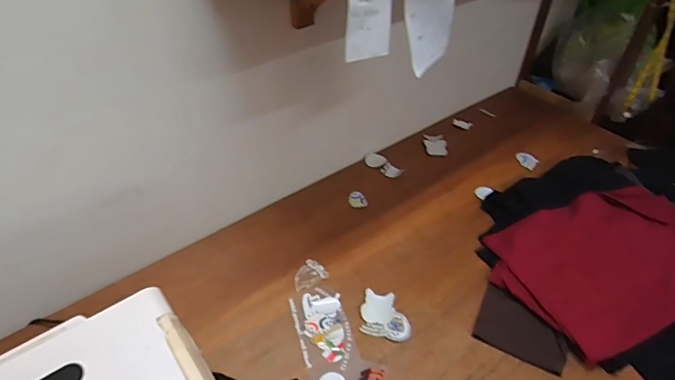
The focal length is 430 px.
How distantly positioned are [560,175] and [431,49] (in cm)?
77.0

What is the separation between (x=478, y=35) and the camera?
164.7 cm

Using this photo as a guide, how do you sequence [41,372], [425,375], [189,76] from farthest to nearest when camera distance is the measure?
1. [189,76]
2. [425,375]
3. [41,372]

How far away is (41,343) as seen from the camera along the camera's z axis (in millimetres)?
674

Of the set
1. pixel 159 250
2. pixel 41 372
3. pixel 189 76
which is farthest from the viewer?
pixel 159 250

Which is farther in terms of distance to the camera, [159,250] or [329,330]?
[159,250]

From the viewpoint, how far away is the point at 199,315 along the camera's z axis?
0.923 m

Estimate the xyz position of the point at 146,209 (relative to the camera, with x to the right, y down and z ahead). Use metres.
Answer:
(-0.452, 0.046, 1.007)

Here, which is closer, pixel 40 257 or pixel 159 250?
pixel 40 257

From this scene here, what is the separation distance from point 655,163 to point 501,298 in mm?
773

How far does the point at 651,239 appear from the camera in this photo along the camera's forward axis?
103.3 centimetres

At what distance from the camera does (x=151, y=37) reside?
2.817 feet

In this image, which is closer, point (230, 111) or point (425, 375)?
point (425, 375)

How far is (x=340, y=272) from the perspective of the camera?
100.0 centimetres

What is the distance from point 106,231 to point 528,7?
1487 millimetres

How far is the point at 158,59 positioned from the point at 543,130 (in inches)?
45.99

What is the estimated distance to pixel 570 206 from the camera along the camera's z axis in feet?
3.600

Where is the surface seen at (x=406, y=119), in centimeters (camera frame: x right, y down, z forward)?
(21.8, -22.4, 136.5)

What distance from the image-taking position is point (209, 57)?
3.074 feet

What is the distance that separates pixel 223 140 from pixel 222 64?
0.606 ft

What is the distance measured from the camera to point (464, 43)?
5.561 ft

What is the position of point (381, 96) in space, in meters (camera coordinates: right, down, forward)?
(0.126, -0.272, 1.242)

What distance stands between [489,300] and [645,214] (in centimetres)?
47.7
